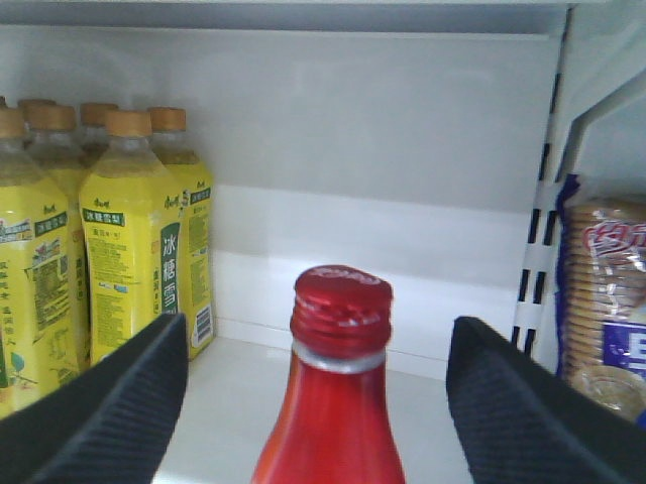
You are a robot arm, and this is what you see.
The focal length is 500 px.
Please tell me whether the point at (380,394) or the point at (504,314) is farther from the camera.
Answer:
the point at (504,314)
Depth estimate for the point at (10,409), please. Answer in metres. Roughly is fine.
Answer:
0.31 metres
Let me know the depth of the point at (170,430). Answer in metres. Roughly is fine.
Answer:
0.11 metres
